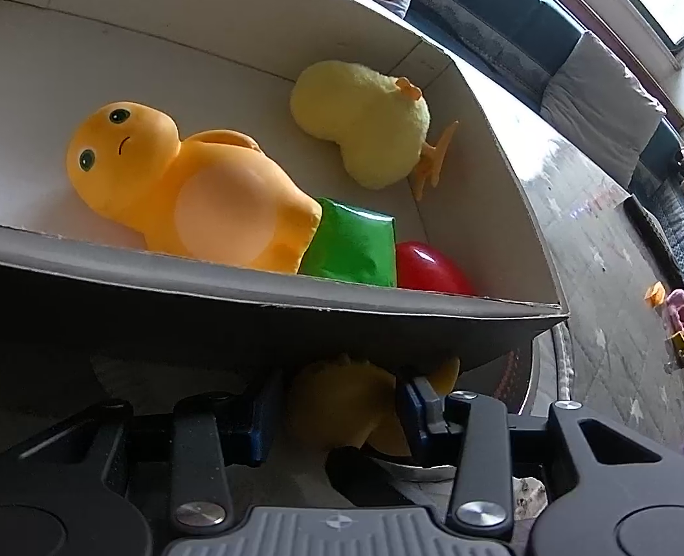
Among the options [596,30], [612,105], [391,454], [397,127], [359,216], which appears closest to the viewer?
[391,454]

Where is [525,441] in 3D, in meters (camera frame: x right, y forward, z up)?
(0.039, 0.093, -0.035)

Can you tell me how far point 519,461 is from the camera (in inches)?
3.73

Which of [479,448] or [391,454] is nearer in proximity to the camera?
[479,448]

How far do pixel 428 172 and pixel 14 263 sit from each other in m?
0.219

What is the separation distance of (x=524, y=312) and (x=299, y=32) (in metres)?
0.193

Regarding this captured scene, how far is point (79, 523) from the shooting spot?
0.180ft

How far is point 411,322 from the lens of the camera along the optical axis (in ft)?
0.478

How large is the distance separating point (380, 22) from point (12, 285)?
0.792ft

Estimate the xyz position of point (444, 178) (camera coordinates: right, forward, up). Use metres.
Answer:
(0.061, 0.276, 0.059)

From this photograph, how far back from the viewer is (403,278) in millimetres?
215

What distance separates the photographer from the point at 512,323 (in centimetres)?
17.8

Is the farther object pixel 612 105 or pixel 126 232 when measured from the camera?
pixel 612 105

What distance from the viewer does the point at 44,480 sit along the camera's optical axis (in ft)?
0.203

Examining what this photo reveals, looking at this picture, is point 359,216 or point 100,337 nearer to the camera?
point 100,337

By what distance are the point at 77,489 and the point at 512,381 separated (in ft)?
0.831

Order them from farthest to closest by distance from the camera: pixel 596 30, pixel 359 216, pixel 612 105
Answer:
pixel 596 30 > pixel 612 105 > pixel 359 216

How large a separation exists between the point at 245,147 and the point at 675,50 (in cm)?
325.2

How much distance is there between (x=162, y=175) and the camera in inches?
5.70

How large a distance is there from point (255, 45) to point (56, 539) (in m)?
0.261

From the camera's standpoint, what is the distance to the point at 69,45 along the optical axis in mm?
189

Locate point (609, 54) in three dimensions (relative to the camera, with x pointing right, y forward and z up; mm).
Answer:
(1101, 1595, 908)

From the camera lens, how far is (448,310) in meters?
0.149
